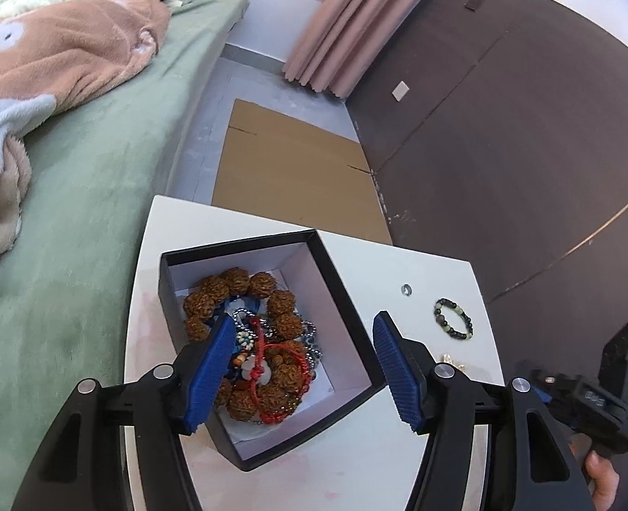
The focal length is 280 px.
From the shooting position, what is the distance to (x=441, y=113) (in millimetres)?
918

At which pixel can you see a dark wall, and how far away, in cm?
(530, 137), 59.2 cm

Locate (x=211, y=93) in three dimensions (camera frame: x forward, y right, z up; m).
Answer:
(1.032, -0.449, 0.716)

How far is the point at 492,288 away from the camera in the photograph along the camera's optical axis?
26.97 inches

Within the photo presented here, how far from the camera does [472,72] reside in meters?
0.77

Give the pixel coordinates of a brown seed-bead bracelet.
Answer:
(275, 305)

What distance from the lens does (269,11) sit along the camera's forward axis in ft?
3.43

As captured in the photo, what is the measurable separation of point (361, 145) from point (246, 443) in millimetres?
1461

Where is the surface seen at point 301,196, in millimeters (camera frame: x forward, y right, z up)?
(972, -43, 209)

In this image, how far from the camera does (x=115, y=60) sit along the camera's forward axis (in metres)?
0.23

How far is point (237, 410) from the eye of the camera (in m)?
0.13

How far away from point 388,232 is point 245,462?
108.5 cm

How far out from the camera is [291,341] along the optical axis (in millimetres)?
176

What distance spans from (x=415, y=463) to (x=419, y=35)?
5.272 feet

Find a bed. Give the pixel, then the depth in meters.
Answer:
(76, 173), 0.171 meters

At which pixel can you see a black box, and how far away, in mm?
(339, 283), 183 mm

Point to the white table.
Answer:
(325, 492)

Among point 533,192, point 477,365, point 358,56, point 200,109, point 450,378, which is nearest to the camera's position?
point 450,378

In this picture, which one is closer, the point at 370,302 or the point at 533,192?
the point at 370,302

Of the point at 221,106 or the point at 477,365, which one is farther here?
the point at 221,106

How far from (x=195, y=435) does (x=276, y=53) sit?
5.681ft

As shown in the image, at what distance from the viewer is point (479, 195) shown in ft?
2.50
